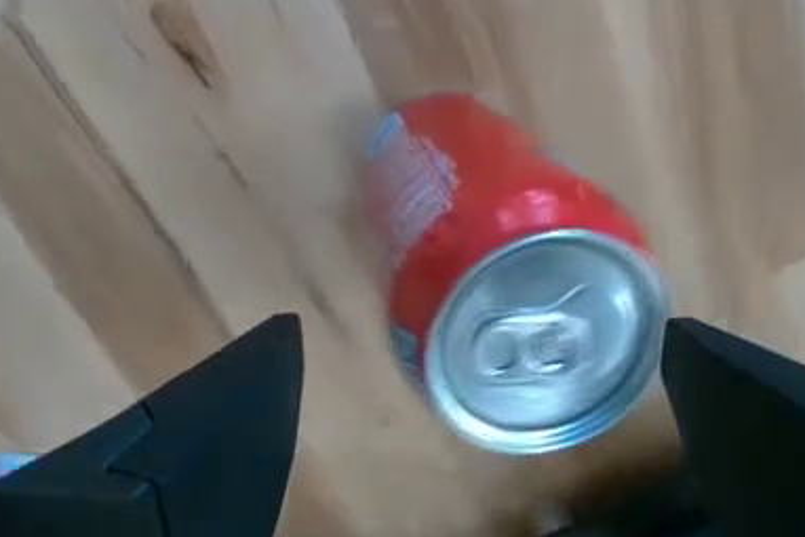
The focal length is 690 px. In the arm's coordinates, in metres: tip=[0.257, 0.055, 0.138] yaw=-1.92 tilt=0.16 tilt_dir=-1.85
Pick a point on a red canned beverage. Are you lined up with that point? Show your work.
Red canned beverage: pixel (529, 291)
Where the gripper would land: (464, 270)
Offset right in the picture ~ 0.015 m
Offset up in the picture ~ -0.006 m
Picture right, in the arm's axes = (cos(yaw), sin(yaw)) = (cos(-1.92), sin(-1.92)) = (-0.342, -0.940)
Picture up, in the arm's axes = (-sin(yaw), cos(yaw)) = (0.940, -0.342)
Move = offset right * picture right + offset up * picture up = 0.015 * (-0.342, -0.940) + (-0.006) * (0.940, -0.342) = (-0.011, -0.012) m
Goal = tip + move = (0.257, 0.055) + (-0.011, -0.012) = (0.246, 0.043) m
Length of the move = sqrt((-0.011)**2 + (-0.012)**2) = 0.016 m
Lined up (within 0.02 m)? 0.016 < 0.02, so yes
